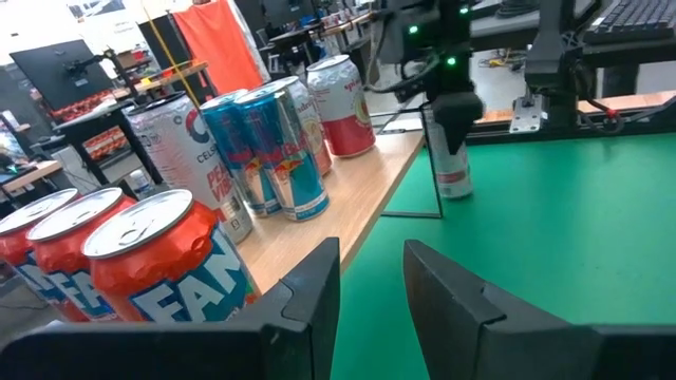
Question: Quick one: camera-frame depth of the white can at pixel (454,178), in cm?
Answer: 54.5cm

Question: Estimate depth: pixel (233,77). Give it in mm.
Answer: 4997mm

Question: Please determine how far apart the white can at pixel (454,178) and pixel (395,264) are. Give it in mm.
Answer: 174mm

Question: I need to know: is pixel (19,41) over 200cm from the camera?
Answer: yes

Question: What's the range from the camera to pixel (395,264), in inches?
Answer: 18.8in

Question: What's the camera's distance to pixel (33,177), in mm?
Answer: 2119mm

